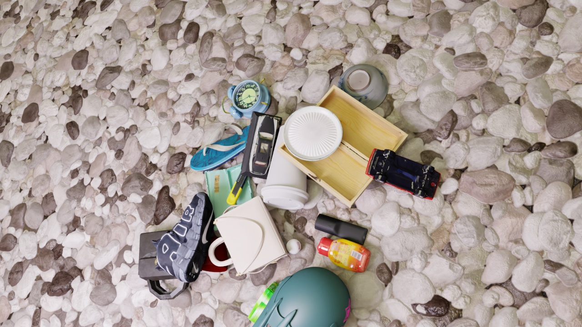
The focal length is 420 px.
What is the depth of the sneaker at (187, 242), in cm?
115.1
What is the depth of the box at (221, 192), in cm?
124.2
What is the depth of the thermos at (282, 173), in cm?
116.5
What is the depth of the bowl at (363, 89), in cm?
118.0
